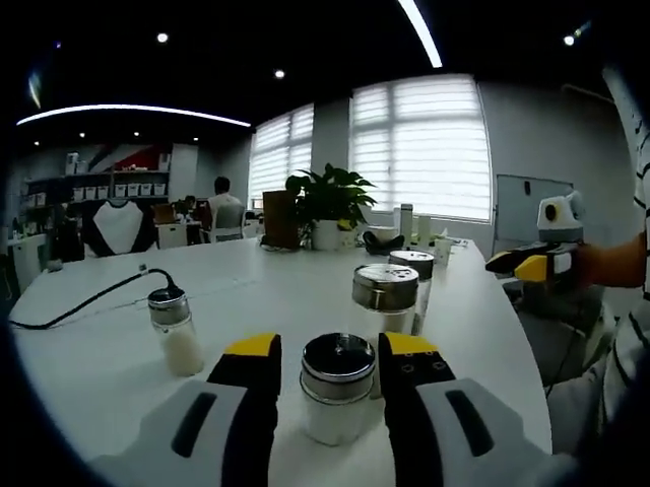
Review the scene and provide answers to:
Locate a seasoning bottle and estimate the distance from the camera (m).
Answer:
(337,401), 0.092 m

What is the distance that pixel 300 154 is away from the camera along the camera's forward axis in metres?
3.181

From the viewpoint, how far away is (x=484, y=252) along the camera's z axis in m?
1.751

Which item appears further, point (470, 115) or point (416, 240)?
point (470, 115)

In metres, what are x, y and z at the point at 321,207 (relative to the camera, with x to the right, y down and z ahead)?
(-0.043, -0.135, 0.860)

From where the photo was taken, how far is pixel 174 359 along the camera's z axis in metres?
0.143

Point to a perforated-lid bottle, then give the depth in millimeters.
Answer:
(385, 299), 142 millimeters

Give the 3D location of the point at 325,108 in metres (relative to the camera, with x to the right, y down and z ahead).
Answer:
(-0.098, -1.961, 2.725)

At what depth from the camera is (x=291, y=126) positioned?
3.245 meters

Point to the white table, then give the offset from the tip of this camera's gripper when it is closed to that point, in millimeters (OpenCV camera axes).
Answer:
[254,294], offset (-151, 57, 270)

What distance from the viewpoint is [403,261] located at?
0.707 feet

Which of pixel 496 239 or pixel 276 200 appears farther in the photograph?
pixel 496 239

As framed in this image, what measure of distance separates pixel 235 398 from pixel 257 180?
13.990 feet

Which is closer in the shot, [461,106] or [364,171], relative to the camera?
[461,106]

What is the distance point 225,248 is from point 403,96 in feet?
8.392

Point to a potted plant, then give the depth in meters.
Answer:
(325, 202), 0.856 meters

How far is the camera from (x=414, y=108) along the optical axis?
2.036 m

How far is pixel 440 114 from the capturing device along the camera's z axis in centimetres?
187.5

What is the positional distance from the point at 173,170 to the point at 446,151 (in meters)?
5.081

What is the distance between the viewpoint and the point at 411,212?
1.002 metres

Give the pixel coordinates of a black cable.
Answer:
(91, 299)

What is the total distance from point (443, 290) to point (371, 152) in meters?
2.363
